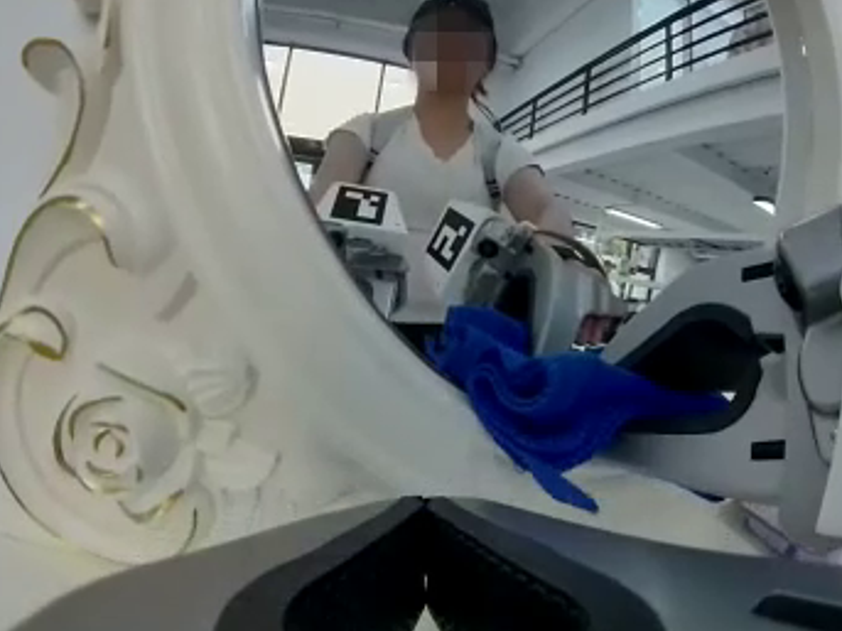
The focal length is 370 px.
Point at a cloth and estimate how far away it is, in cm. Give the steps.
Pixel: (543, 394)
Opposite edges: (537, 483), (586, 351)
Size in the image = sqrt((586 - 537)^2 + (483 - 351)^2) = 141 px
Real size ≈ 5.6 cm
Depth = focal length * real size / size in the image = 370 * 5.6 / 141 = 14.7 cm
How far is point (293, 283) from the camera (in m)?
0.133
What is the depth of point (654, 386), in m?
0.150
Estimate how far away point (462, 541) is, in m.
0.083
